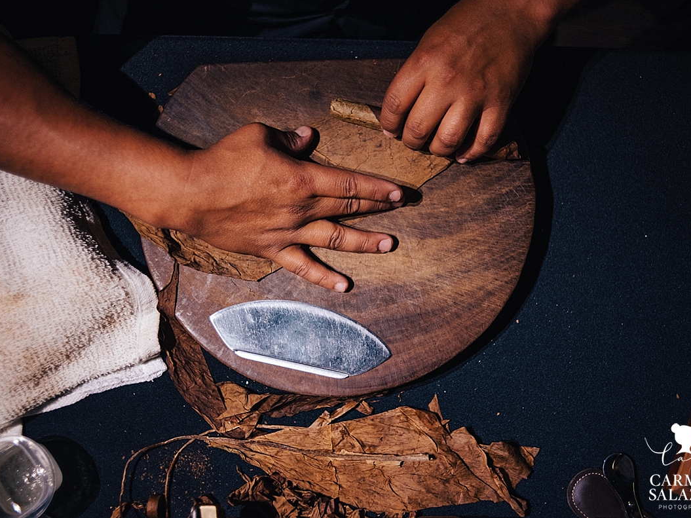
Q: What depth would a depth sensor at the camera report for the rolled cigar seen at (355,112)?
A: 16.8 inches.
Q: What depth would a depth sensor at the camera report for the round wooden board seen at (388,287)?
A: 17.1 inches.
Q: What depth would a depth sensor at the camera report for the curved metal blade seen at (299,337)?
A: 17.2 inches.
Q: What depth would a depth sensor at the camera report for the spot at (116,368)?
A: 20.0 inches.
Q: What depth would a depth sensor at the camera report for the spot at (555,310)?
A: 21.1 inches.
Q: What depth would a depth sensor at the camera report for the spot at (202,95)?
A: 17.5 inches.
